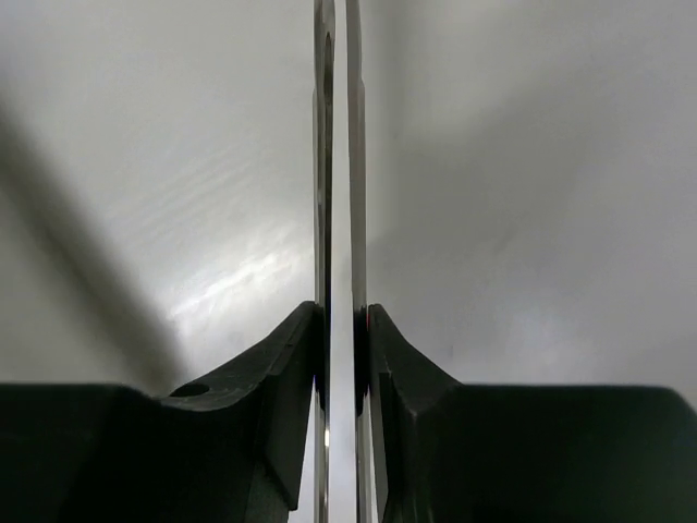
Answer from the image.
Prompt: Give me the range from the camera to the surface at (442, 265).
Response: ~0.174 m

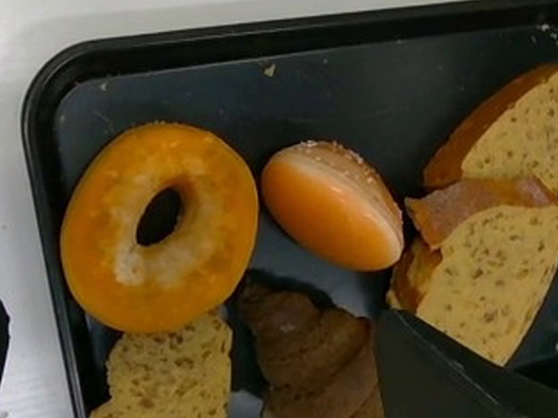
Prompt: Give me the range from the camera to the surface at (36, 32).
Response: ~0.309 m

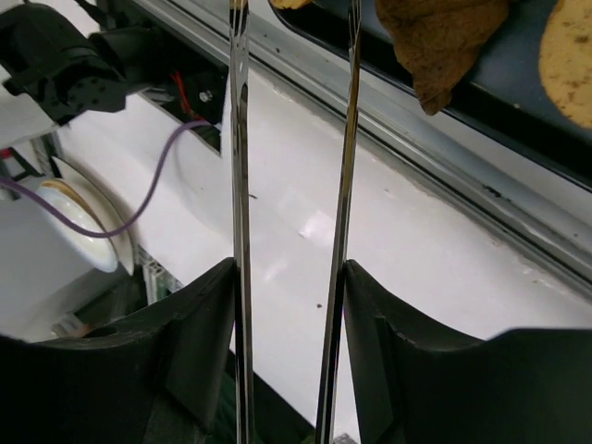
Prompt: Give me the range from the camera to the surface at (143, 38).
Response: ~0.360 m

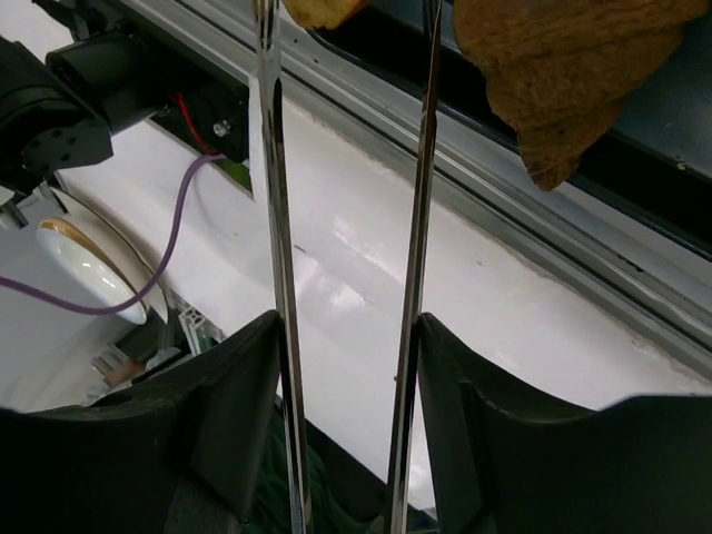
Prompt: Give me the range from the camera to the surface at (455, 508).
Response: ~0.076 m

